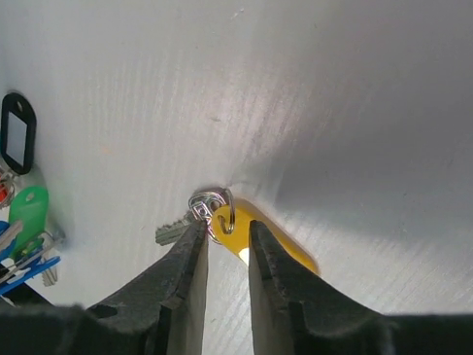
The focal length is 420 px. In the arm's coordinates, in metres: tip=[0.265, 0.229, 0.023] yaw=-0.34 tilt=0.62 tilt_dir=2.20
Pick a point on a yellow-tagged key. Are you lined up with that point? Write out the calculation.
Yellow-tagged key: pixel (250, 210)
Spot straight below the gripper: (248, 204)
Offset right in the image ≈ 0.002 m
Offset up in the image ≈ -0.002 m
Image right, in the arm's axes = (cos(yaw), sin(yaw)) = (cos(-0.34), sin(-0.34)) = (0.943, -0.333)
Image up, in the arm's axes = (-sin(yaw), cos(yaw)) = (0.333, 0.943)
Move = offset right × image right + offset up × image up = 0.002 × (0.943, -0.333) + (-0.002) × (0.333, 0.943) = (0.001, -0.003) m
Goal = tip + move = (0.265, 0.229) + (0.001, -0.003) = (0.266, 0.226) m
Distance to move = √(0.001² + (-0.003)²) = 0.003 m
Lined up (within 0.02 m)? 0.003 < 0.02, so yes
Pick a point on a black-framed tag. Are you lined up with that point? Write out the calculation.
Black-framed tag: pixel (17, 130)
Spot straight below the gripper: (248, 204)
Offset right in the image ≈ -0.132 m
Offset up in the image ≈ 0.002 m
Image right, in the arm's axes = (cos(yaw), sin(yaw)) = (cos(-0.34), sin(-0.34)) = (0.943, -0.333)
Image up, in the arm's axes = (-sin(yaw), cos(yaw)) = (0.333, 0.943)
Move = offset right × image right + offset up × image up = -0.132 × (0.943, -0.333) + 0.002 × (0.333, 0.943) = (-0.124, 0.046) m
Goal = tip + move = (0.265, 0.229) + (-0.124, 0.046) = (0.141, 0.275) m
Distance to move = √((-0.124)² + 0.046²) = 0.132 m
Lined up (within 0.02 m)? 0.132 ≥ 0.02, so no
